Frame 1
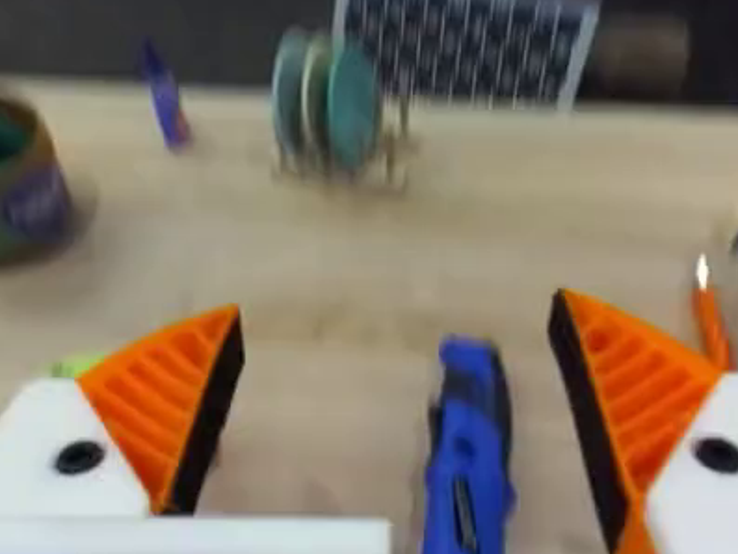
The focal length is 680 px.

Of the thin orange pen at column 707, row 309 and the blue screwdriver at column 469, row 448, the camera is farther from the thin orange pen.
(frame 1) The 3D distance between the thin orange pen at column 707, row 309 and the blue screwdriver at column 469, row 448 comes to twenty-four centimetres.
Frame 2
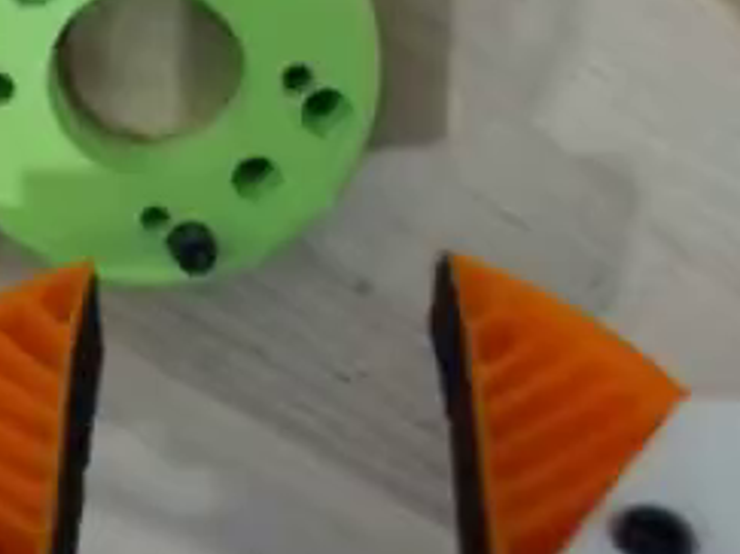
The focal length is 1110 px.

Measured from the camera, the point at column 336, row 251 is twenty-five centimetres away.
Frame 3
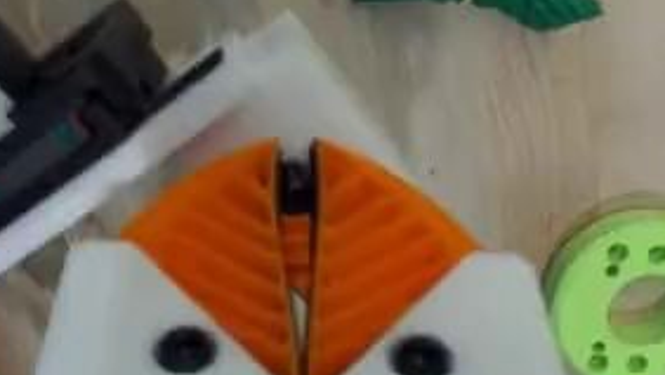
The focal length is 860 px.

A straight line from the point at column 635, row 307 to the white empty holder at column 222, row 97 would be thirty-one centimetres long.
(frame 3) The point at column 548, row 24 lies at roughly thirty-six centimetres from the camera.
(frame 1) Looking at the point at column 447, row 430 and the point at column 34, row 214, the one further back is the point at column 34, row 214.
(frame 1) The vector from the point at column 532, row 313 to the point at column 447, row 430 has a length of fifteen centimetres.
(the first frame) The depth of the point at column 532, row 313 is fifty-four centimetres.
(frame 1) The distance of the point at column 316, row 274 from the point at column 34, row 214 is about twenty-three centimetres.
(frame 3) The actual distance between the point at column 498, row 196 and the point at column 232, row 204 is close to twenty-five centimetres.
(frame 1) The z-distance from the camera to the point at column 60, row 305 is fifty-five centimetres.
